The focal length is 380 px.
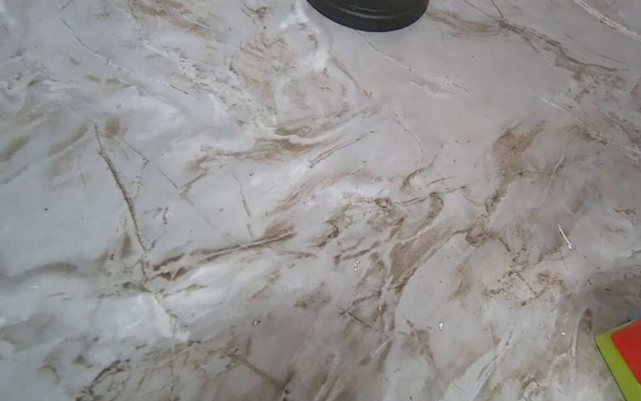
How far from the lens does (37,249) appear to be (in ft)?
0.731

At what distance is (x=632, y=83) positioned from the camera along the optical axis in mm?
325

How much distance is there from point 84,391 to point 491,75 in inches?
13.15

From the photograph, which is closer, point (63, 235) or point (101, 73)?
point (63, 235)

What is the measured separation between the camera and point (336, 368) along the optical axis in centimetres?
19.5

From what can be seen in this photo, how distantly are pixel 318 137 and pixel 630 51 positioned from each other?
0.308m

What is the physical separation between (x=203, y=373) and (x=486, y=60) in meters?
0.303

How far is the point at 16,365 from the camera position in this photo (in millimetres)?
192

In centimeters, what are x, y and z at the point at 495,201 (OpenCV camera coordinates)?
(12.0, 0.1, 25.4)

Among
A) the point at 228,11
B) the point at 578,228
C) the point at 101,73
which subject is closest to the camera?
the point at 578,228

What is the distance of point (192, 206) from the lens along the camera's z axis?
24.1 centimetres

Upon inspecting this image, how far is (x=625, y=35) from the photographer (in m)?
0.357

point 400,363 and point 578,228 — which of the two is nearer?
point 400,363

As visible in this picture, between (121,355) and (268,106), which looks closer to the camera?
(121,355)

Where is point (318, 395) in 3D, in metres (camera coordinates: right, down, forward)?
(-0.001, 0.094, 0.189)

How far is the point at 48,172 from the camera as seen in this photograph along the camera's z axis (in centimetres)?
24.7

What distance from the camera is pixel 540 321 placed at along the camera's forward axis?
0.698 feet

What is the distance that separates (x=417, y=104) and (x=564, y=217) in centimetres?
12.9

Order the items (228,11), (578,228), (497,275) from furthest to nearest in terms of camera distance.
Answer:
(228,11)
(578,228)
(497,275)

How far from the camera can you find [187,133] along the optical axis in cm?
26.7

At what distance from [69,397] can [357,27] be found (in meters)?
0.297

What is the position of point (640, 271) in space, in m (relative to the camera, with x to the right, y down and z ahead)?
(0.216, 0.044, 0.233)

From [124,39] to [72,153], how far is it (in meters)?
0.093
